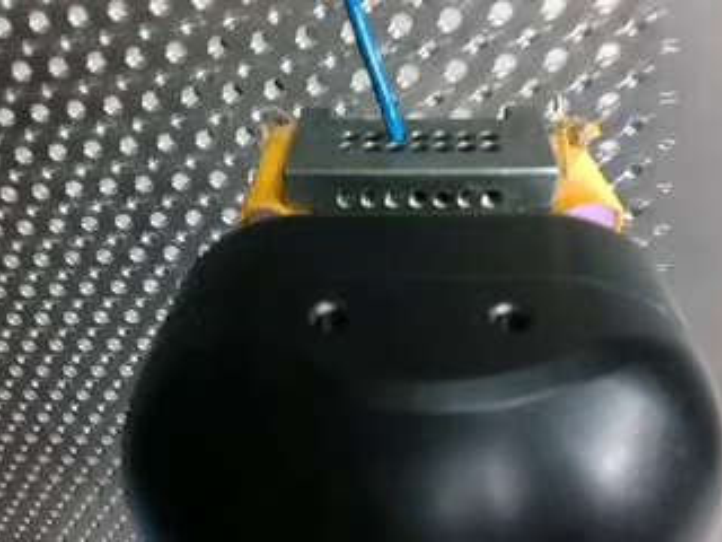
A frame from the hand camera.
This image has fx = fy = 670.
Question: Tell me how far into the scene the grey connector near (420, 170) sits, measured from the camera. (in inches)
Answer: 4.6 in

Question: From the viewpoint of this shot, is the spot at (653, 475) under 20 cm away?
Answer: yes

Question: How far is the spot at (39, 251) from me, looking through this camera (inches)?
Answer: 15.2 in

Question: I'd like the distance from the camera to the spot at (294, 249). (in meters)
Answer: 0.087 m

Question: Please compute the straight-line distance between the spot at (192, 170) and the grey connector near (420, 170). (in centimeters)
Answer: 23.7 cm

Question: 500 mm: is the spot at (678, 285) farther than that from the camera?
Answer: no

